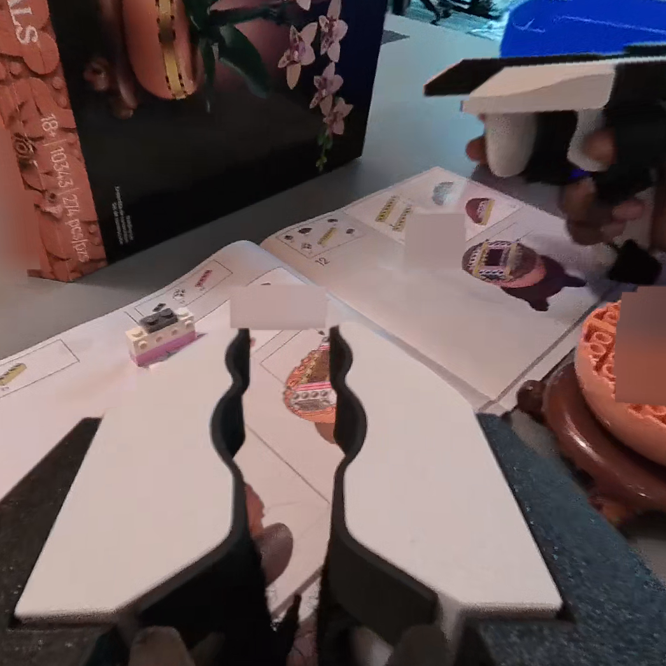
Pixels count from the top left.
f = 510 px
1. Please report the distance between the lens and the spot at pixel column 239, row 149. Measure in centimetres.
32.3
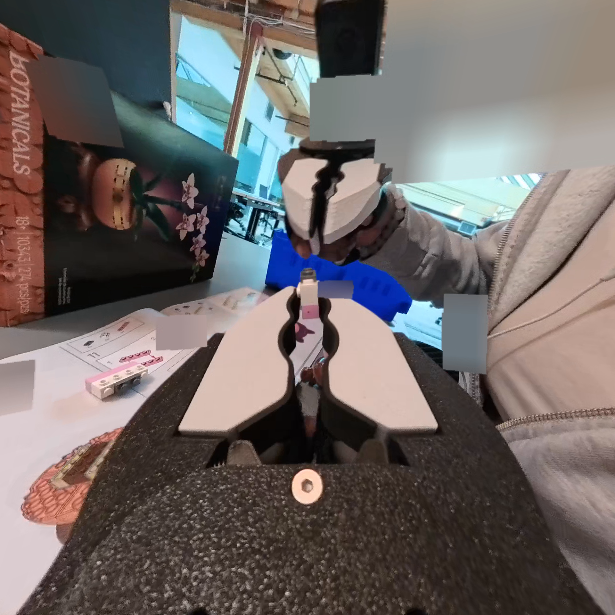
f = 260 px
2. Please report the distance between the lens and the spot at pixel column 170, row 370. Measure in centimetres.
21.1
